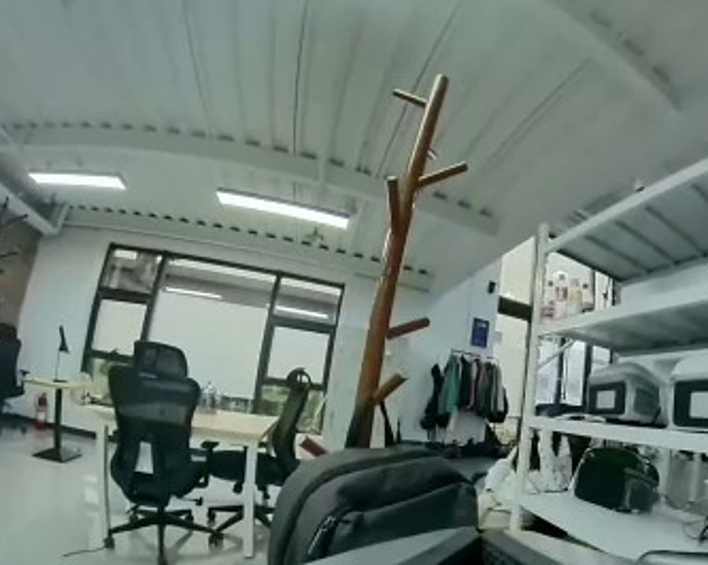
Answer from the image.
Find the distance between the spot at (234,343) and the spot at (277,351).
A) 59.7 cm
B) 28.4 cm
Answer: A)
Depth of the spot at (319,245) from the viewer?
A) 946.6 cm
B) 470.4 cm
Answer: B)
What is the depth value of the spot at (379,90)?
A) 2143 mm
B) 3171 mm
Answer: A)
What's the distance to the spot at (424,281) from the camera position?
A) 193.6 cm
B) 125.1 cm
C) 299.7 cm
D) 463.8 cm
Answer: D)
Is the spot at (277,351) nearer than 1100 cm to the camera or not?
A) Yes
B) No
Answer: A)
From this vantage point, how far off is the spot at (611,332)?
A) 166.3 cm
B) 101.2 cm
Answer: B)
